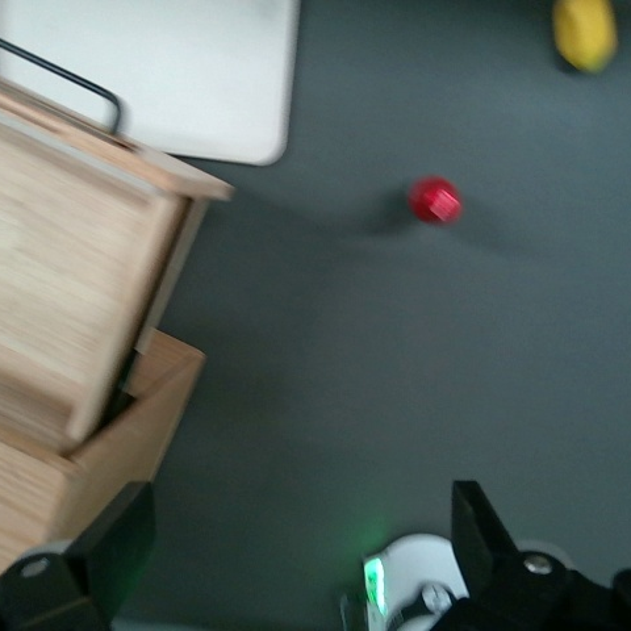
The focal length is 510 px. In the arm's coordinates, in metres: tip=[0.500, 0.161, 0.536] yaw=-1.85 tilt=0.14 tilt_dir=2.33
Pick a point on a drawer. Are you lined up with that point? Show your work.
Drawer: at (21, 289)
Spot straight below the gripper: (352, 255)
Gap right in the image ≈ -0.274 m
Gap up in the image ≈ 0.012 m, ignoring height (the point only appears below the landing spot because of the viewpoint)
Image right, in the arm's axes = (cos(yaw), sin(yaw)) = (cos(-1.85), sin(-1.85)) = (-0.276, -0.961)
Image up, in the arm's axes = (-sin(yaw), cos(yaw)) = (0.961, -0.276)
Move = gap right * image right + gap up * image up = -0.274 * (-0.276, -0.961) + 0.012 * (0.961, -0.276) = (0.087, 0.260) m
Target = tip + move = (0.500, 0.161) + (0.087, 0.260) = (0.587, 0.421) m
Length of the move = sqrt(0.087^2 + 0.260^2) = 0.274 m
Lined up (within 0.02 m)? 0.274 >= 0.02, so no
